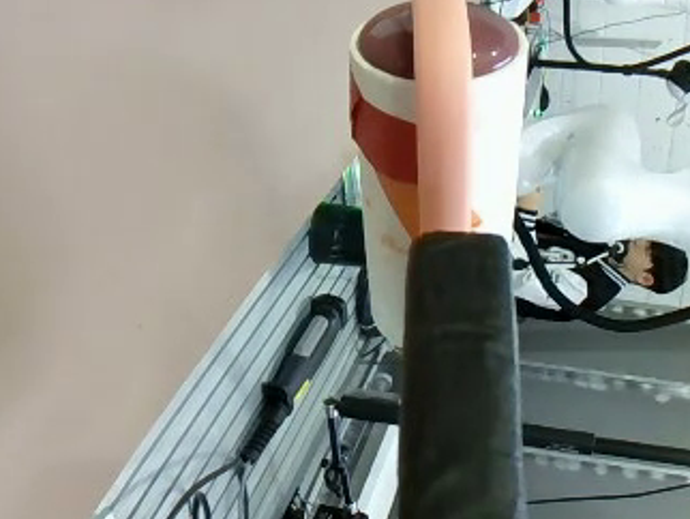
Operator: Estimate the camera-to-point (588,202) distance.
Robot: 95.0 cm
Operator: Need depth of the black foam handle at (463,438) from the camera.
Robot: 12.0 cm
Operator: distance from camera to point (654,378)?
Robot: 390.4 cm
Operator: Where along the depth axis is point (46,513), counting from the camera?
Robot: 31.6 cm
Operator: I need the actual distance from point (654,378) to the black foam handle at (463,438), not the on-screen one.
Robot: 416.7 cm
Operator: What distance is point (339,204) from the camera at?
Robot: 100.7 cm
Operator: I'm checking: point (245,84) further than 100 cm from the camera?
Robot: No
